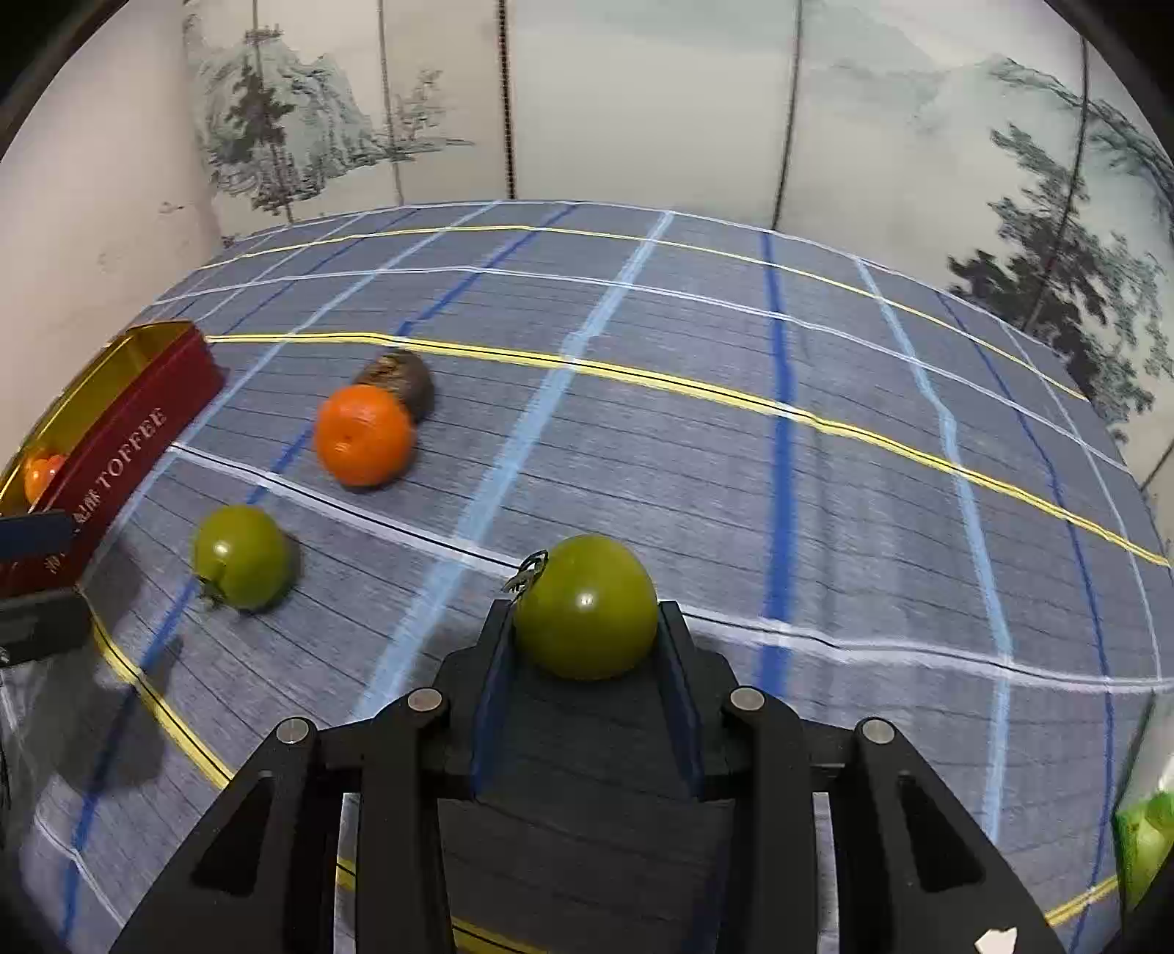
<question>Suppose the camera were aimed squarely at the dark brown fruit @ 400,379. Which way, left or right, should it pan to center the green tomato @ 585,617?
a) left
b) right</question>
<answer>b</answer>
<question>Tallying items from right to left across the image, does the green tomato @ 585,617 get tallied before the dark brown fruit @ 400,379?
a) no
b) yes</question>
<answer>b</answer>
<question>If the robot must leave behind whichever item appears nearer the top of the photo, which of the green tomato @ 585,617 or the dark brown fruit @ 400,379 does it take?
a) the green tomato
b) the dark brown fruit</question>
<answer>a</answer>
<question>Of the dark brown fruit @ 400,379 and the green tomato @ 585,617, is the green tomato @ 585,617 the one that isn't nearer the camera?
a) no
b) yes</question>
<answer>a</answer>
